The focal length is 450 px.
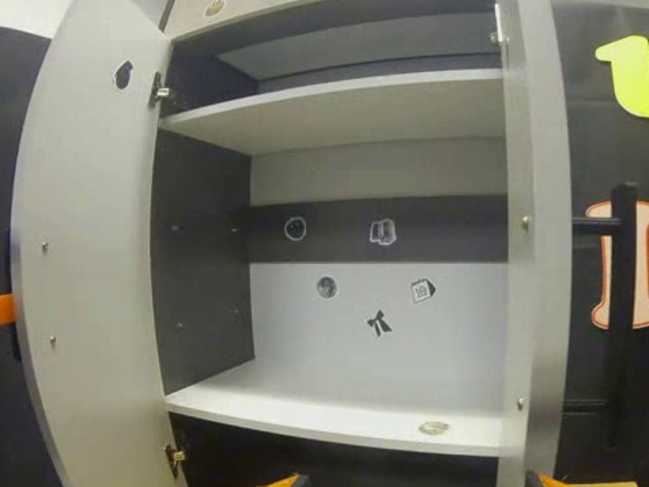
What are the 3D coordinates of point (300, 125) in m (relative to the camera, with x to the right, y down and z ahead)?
(-0.042, -0.197, 0.629)

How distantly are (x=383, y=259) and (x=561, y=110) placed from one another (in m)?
0.609

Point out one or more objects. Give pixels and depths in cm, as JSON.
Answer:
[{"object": "shoe cabinet", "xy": [346, 208], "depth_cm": 77.9}]

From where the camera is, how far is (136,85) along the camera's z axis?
1.816ft

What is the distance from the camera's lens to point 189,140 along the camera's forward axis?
671mm

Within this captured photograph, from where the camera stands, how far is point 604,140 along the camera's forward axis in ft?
2.772

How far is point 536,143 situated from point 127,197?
540mm

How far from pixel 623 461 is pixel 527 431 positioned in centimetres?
97.3

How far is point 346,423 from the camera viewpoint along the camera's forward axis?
495mm

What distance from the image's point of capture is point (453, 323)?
696 millimetres

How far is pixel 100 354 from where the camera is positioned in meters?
0.504

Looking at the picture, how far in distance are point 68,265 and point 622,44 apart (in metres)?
1.265

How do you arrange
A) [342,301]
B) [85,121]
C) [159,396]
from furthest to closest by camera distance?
1. [342,301]
2. [159,396]
3. [85,121]

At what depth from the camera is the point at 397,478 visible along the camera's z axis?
61.5cm

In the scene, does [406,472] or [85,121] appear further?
[406,472]

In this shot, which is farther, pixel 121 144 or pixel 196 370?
pixel 196 370

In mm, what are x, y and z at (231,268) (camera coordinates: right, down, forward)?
(-172, 49, 795)

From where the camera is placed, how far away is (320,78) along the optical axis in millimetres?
776
